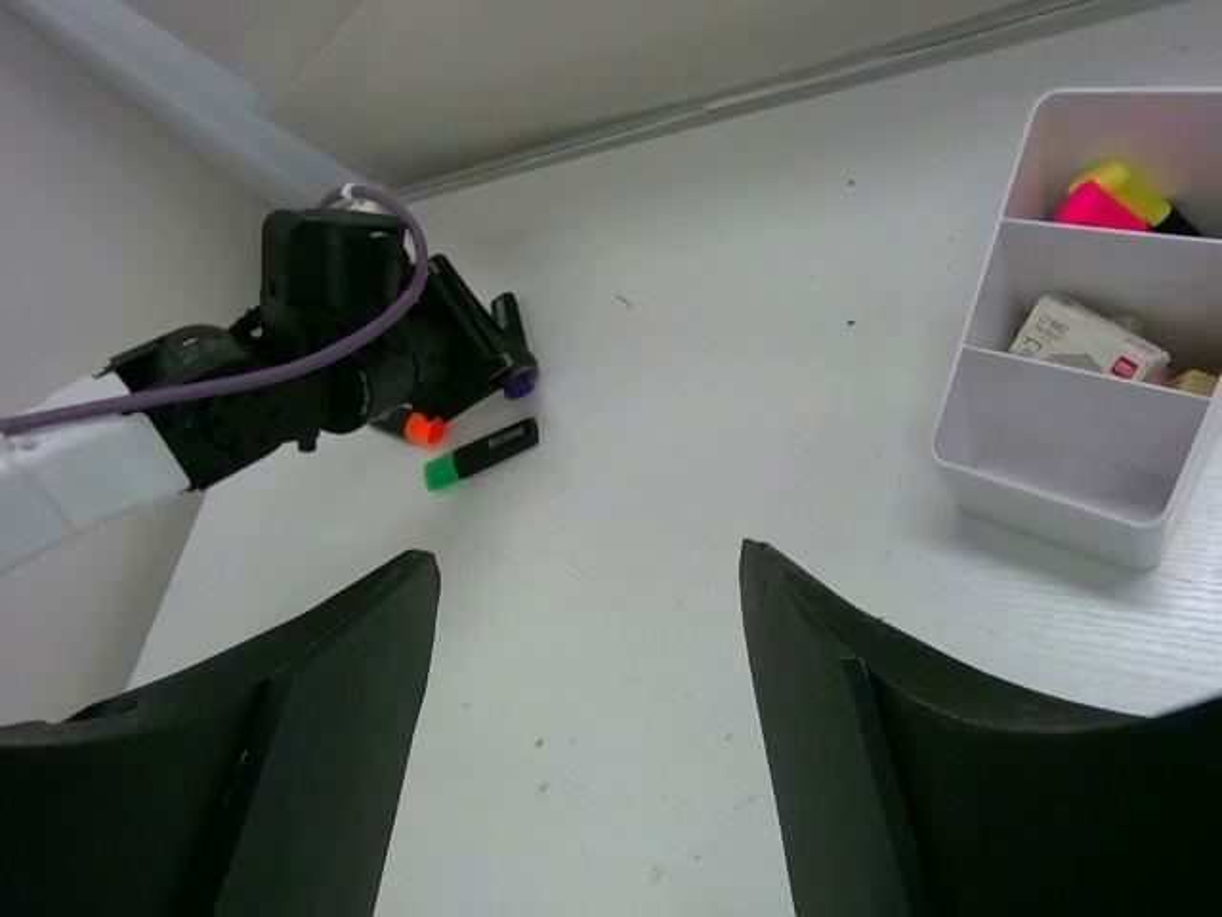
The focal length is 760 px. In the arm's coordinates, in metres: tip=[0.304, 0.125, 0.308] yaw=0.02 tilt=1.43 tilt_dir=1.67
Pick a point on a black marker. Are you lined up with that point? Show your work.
Black marker: pixel (478, 457)
Where the gripper would land if lowered straight down: (921, 760)
Offset right in the picture: about -0.273 m
Offset up in the picture: about 0.245 m
Picture right, in the arm's axes = (cos(yaw), sin(yaw)) = (cos(0.02), sin(0.02)) = (1.000, 0.020)
Picture up, in the arm's axes = (-sin(yaw), cos(yaw)) = (-0.020, 1.000)
Move = offset right * picture right + offset up * picture up = -0.273 * (1.000, 0.020) + 0.245 * (-0.020, 1.000) = (-0.278, 0.240) m
Goal = tip + move = (0.304, 0.125) + (-0.278, 0.240) = (0.026, 0.365) m
Length of the move = sqrt((-0.278)^2 + 0.240^2) = 0.367 m
Lined up (within 0.02 m)? 0.367 >= 0.02, so no
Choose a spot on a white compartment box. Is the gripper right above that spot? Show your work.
White compartment box: pixel (1083, 459)
Where the gripper would land if lowered straight down: (921, 760)
Offset right in the picture: about 0.108 m
Offset up in the picture: about 0.127 m
Picture right, in the arm's axes = (cos(yaw), sin(yaw)) = (cos(0.02), sin(0.02)) = (1.000, 0.020)
Picture up, in the arm's axes = (-sin(yaw), cos(yaw)) = (-0.020, 1.000)
Move = offset right * picture right + offset up * picture up = 0.108 * (1.000, 0.020) + 0.127 * (-0.020, 1.000) = (0.105, 0.129) m
Goal = tip + move = (0.304, 0.125) + (0.105, 0.129) = (0.409, 0.254) m
Length of the move = sqrt(0.105^2 + 0.129^2) = 0.166 m
Lined up (within 0.02 m)? 0.166 >= 0.02, so no
